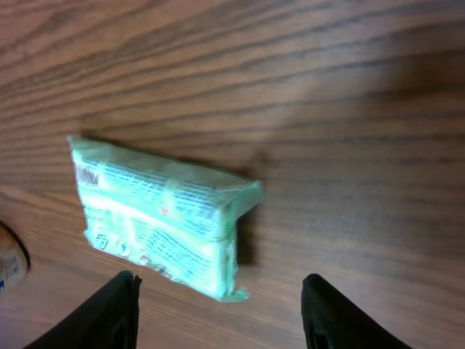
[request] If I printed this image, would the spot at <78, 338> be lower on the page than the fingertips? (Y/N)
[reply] Y.
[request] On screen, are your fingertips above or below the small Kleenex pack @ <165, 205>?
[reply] Below.
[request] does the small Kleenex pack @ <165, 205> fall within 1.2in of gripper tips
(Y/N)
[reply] N.
